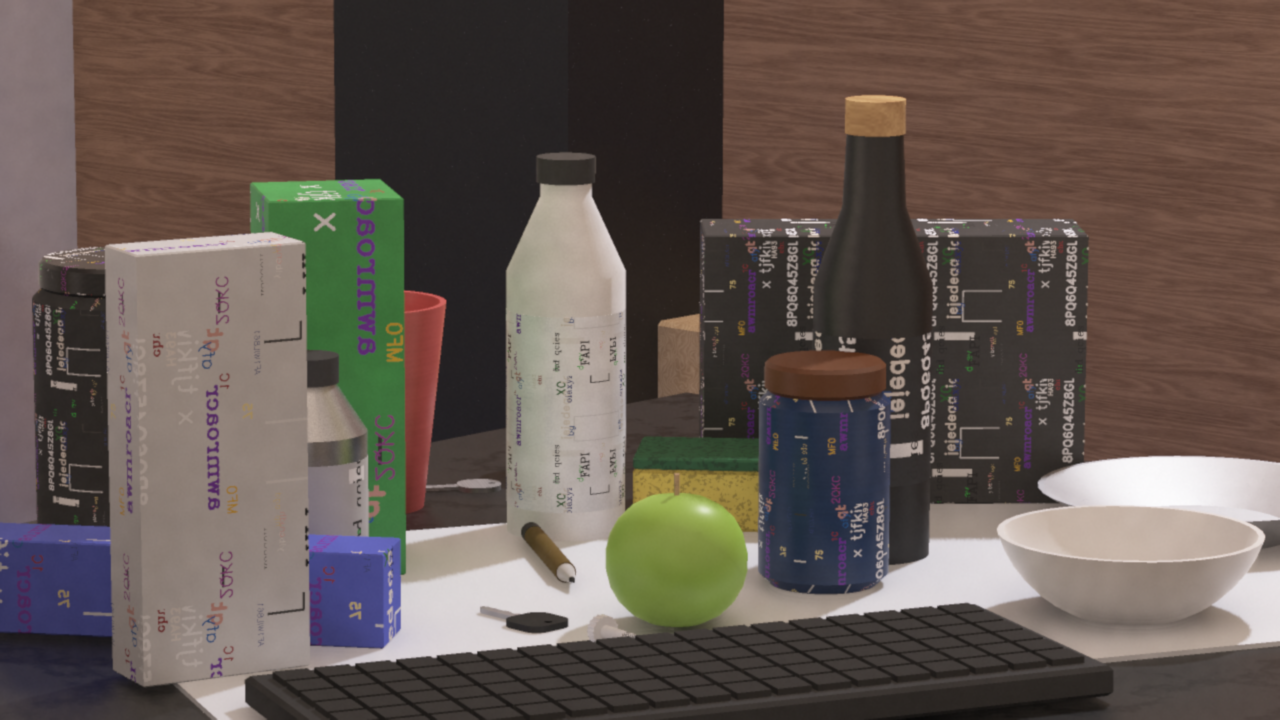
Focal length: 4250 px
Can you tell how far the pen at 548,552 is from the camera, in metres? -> Approximately 2.11 m.
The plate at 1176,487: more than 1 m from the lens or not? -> Yes.
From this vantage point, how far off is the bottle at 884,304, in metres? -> Approximately 2.10 m.
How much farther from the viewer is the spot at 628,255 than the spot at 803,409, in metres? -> Approximately 1.79 m.
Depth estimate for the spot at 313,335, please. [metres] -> Approximately 2.07 m.
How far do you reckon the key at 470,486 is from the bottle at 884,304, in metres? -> Approximately 0.31 m.
